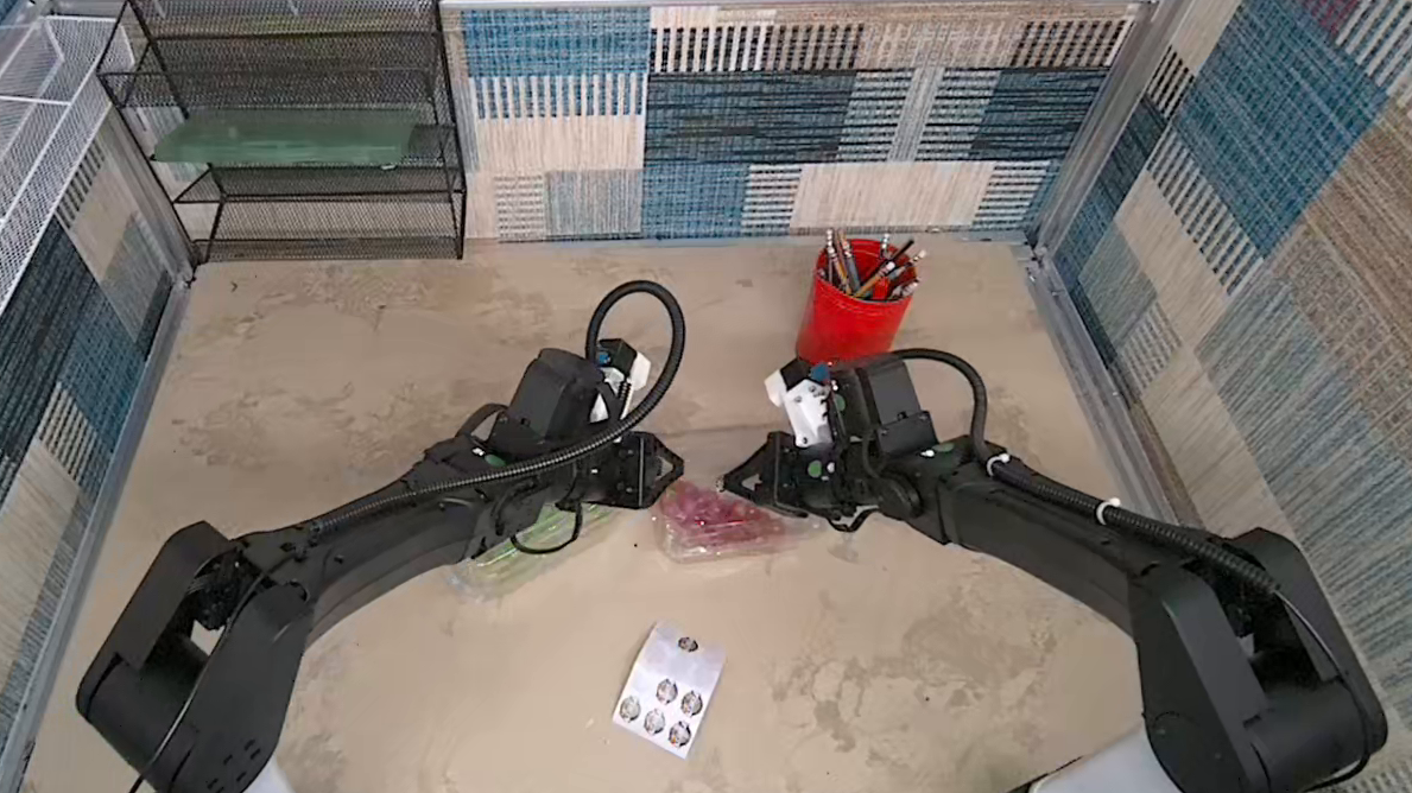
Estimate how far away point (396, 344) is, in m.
1.14
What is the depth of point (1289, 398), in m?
0.85
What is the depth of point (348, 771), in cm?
81.7
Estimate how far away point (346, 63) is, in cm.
105.7
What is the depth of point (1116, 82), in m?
1.06
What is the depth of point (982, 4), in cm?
100.7
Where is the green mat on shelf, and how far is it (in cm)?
(215, 138), 99.3 cm
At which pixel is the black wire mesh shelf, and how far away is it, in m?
(316, 129), 1.003 m
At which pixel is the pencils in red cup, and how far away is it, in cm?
(894, 276), 98.5 cm
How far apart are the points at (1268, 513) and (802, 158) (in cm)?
63.1
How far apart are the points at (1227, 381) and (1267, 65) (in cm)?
31.5
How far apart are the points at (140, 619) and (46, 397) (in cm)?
59.2
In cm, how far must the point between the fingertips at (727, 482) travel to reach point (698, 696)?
20.2
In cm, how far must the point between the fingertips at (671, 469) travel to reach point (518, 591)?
21.0
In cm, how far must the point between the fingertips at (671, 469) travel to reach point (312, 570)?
43.5
